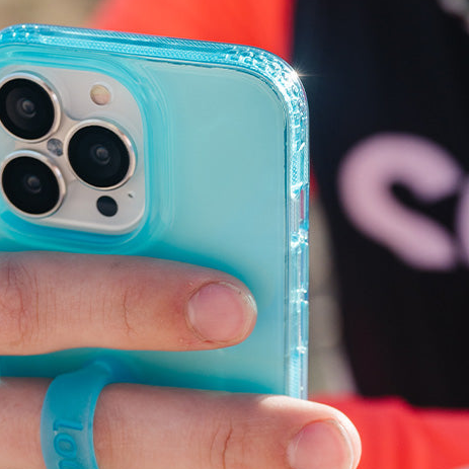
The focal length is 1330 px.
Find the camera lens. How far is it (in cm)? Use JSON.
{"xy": [99, 156], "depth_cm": 31.0}
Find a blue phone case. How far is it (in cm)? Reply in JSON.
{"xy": [170, 213], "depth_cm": 30.3}
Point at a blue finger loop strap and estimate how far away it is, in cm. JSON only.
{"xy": [77, 433], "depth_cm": 29.7}
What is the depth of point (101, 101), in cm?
30.3
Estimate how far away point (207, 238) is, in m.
0.298
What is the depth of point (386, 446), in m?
0.351
